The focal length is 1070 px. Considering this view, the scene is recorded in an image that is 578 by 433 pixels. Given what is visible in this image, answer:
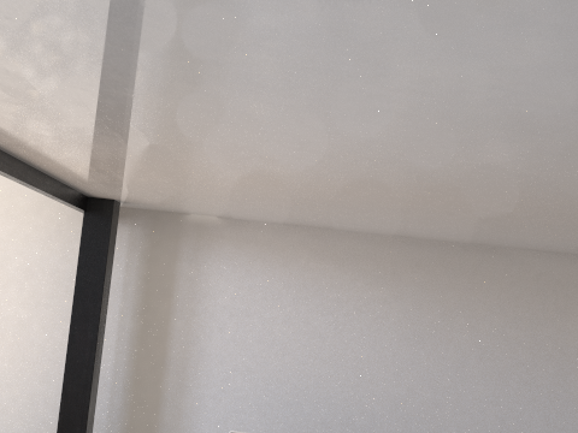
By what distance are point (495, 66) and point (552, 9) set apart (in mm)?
417

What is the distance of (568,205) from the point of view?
416 centimetres

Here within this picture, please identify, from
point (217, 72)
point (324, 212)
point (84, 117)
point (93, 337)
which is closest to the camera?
point (217, 72)

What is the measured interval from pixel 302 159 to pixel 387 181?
0.44 metres

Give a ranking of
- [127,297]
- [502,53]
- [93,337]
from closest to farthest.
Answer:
[502,53] → [93,337] → [127,297]

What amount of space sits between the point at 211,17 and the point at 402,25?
387 millimetres

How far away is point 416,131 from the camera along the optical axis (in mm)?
3069

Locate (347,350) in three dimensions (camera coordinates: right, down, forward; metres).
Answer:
(0.33, 0.77, 6.08)

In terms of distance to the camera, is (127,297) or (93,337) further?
(127,297)

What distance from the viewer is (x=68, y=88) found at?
3021 mm

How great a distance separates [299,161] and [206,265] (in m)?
2.43

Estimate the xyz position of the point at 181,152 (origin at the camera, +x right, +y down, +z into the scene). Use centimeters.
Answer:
(-39, -23, 394)

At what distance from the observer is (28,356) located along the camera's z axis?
20.3 ft

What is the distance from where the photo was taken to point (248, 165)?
4075 mm

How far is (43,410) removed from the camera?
6.13m

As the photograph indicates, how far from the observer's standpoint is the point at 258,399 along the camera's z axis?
6075 millimetres

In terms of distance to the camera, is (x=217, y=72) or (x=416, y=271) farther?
(x=416, y=271)

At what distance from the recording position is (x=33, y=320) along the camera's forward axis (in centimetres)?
619

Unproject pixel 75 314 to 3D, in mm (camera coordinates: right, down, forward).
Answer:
(-1162, 535, 5814)

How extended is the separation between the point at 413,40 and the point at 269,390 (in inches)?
164

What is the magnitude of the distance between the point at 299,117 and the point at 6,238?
3.64 meters

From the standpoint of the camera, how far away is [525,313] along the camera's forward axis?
605 cm

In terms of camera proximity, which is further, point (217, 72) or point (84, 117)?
point (84, 117)
